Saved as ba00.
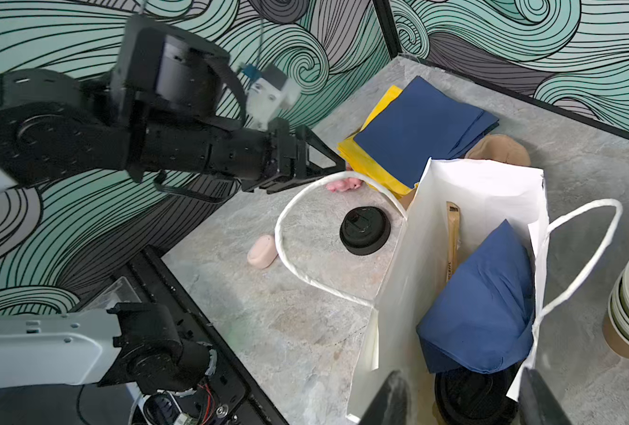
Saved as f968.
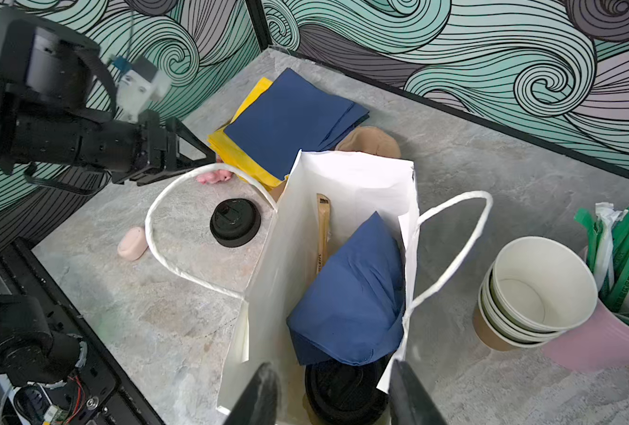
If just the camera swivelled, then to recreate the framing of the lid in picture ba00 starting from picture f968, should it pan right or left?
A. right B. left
B
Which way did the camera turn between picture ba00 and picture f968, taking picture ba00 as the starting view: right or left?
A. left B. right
B
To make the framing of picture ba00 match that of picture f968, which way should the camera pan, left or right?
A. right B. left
A
